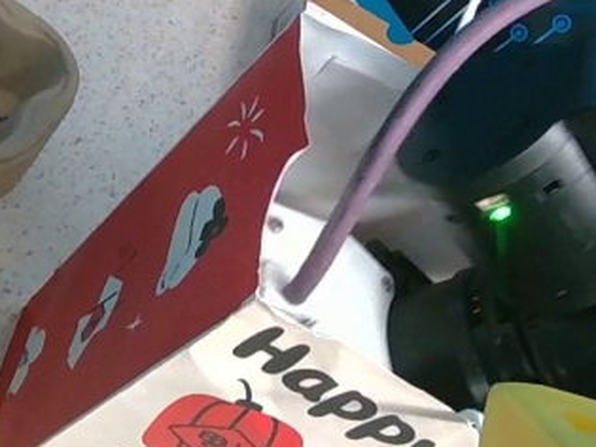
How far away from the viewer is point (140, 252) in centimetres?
24.7

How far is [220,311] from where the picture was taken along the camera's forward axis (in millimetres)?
178

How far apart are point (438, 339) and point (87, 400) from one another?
121 millimetres

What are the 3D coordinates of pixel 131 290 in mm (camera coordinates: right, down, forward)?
(-54, 22, 238)

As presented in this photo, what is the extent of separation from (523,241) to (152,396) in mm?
110

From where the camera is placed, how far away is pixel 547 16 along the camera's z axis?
727 millimetres

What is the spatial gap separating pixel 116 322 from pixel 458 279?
122 mm

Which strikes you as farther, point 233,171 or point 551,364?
point 551,364

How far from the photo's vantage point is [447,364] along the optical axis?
26.4 centimetres

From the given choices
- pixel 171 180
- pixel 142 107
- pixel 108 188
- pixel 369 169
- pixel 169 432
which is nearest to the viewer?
pixel 369 169

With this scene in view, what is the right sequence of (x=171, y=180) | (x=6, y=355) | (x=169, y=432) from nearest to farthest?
1. (x=169, y=432)
2. (x=171, y=180)
3. (x=6, y=355)

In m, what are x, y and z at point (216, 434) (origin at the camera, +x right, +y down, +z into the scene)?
(-0.024, 0.062, 0.222)

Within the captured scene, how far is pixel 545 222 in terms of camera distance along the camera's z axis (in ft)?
0.664

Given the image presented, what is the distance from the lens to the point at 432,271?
301 mm

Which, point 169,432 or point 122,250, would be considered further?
point 122,250

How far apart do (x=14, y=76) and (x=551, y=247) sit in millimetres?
308

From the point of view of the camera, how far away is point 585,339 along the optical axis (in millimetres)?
234

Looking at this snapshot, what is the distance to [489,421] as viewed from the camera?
9.8cm

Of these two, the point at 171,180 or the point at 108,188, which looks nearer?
the point at 171,180

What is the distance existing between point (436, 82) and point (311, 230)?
0.093m

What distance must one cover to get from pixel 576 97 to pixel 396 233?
108 mm

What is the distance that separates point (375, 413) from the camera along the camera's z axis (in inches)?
7.89

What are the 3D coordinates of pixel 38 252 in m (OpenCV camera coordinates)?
(-0.155, 0.018, 0.432)
